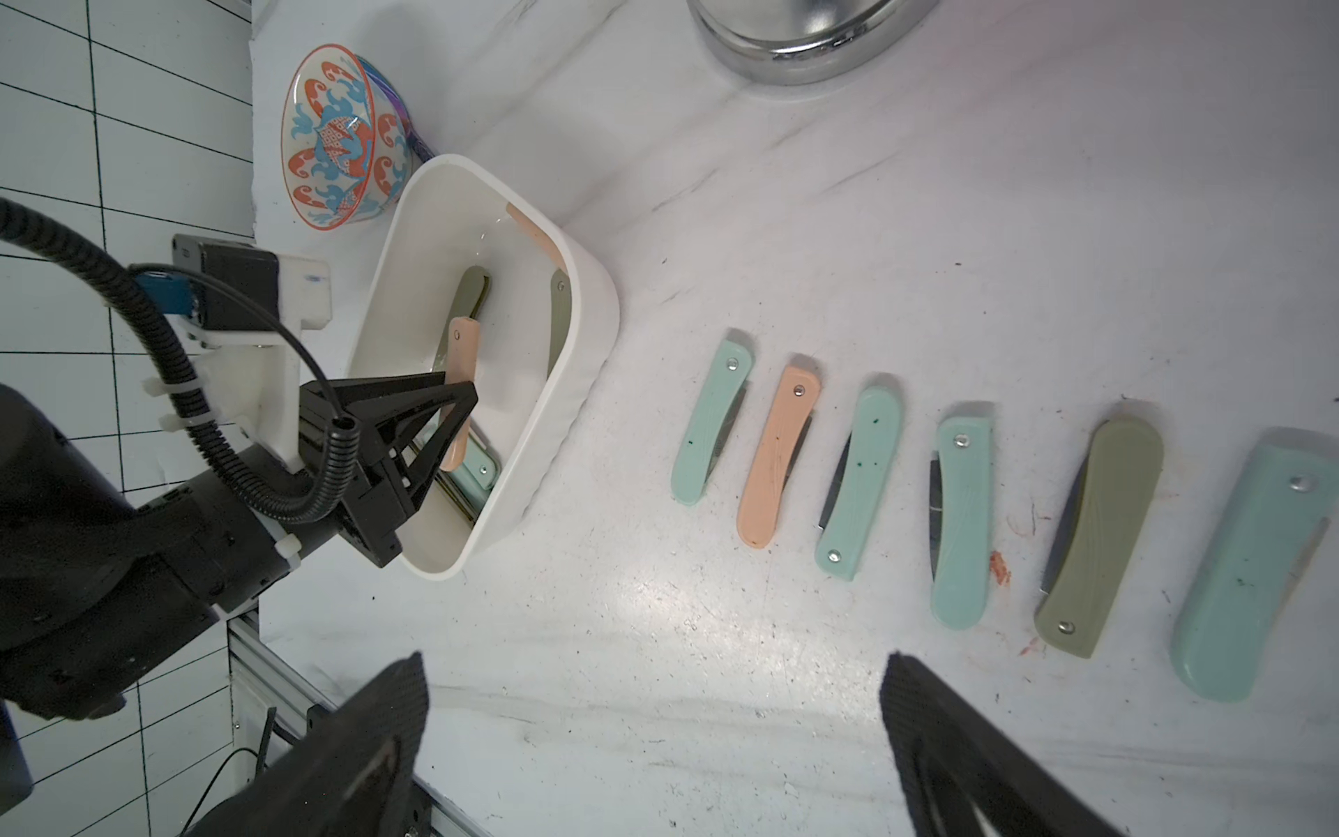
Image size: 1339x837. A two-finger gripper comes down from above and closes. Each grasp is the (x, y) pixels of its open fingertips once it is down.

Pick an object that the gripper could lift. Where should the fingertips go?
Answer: [[743, 445], [812, 479]]

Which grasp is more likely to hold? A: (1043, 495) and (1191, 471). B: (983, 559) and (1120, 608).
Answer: A

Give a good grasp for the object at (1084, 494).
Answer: [[1036, 520], [1161, 553]]

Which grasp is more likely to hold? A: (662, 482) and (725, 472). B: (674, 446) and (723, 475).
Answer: B

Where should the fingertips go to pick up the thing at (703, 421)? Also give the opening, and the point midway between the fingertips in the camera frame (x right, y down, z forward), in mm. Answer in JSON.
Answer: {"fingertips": [[689, 393], [748, 425]], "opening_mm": 41, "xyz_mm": [41, -5, 283]}

